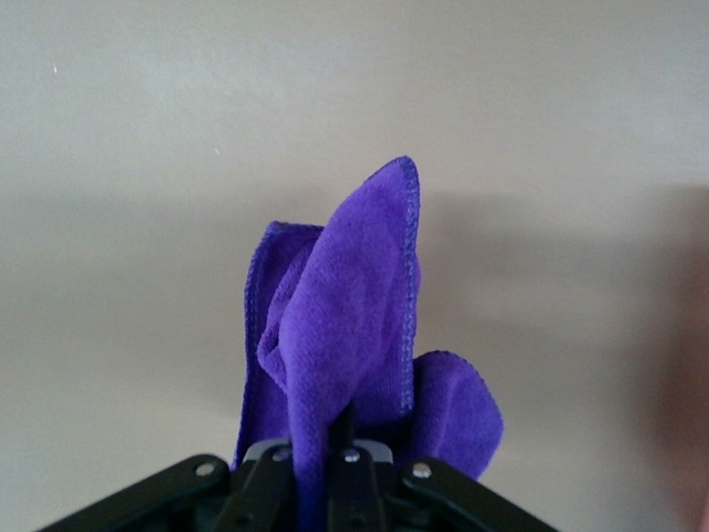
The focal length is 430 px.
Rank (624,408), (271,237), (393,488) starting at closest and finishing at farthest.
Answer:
(393,488) → (271,237) → (624,408)

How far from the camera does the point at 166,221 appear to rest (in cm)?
31.7

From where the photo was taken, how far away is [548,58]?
0.862 feet

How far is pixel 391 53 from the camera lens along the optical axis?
0.893 ft

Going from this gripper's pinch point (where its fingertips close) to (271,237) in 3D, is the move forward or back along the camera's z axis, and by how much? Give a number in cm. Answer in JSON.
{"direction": "forward", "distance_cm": 2.8}

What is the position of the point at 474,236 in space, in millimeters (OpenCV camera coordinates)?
(81, -21, 295)

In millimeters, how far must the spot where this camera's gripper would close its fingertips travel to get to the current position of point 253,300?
62

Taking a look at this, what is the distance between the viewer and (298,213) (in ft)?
0.998

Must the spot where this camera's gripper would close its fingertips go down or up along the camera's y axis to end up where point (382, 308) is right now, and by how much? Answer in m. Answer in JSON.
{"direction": "up", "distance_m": 0.045}

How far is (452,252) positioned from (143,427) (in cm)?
29.8

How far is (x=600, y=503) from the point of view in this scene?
335mm

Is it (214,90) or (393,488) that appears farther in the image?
(214,90)

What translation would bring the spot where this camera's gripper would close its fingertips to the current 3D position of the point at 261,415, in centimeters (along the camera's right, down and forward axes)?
(-2.8, 0.1, 1.2)

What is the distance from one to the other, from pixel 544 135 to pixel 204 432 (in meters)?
0.346

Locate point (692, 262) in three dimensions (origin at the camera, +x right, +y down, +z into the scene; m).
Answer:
(0.224, -0.004, 0.283)

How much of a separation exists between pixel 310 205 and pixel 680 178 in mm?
242

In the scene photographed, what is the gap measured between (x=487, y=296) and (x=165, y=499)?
24.9 cm

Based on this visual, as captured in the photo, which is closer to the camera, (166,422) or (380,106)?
(380,106)

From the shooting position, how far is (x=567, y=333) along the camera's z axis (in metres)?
0.304

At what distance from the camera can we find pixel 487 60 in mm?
267

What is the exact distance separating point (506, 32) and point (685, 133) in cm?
12.8

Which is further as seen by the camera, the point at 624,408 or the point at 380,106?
the point at 624,408

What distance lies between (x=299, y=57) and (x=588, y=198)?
0.211 metres

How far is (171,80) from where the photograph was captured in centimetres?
29.2

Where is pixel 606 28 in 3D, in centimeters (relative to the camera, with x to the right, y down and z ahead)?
(15.0, -14.4, 25.5)

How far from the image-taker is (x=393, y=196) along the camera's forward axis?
6.59 inches

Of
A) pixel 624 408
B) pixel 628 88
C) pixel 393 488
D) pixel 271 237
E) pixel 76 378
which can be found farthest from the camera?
pixel 76 378
